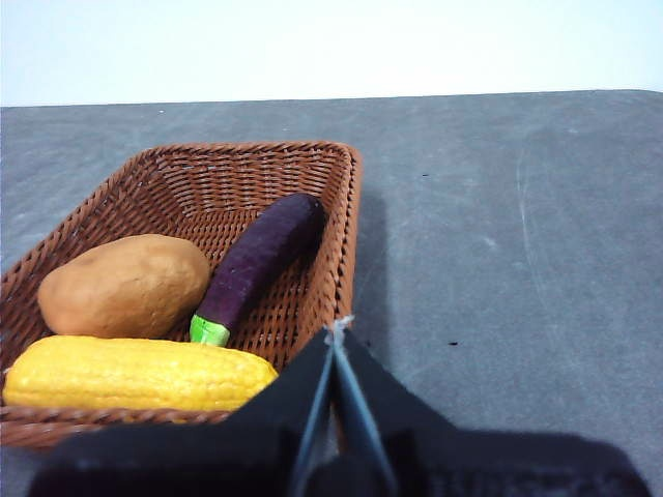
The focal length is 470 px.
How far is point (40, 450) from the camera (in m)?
0.183
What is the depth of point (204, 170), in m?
0.408
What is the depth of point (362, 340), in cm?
29.4
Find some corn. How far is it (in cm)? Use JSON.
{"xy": [63, 372], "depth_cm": 21.4}
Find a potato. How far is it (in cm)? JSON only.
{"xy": [132, 285], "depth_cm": 25.1}
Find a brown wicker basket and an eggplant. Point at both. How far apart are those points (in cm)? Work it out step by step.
Brown wicker basket: pixel (199, 192), depth ≈ 41.4 cm
Eggplant: pixel (288, 227), depth ≈ 32.8 cm
Difference in the image plane ≈ 9.5 cm
Depth difference = 41.4 − 32.8 = 8.6 cm
Straight-line distance = √(difference in the image plane² + depth difference²) = √(9.5² + 8.6²) = 12.8 cm
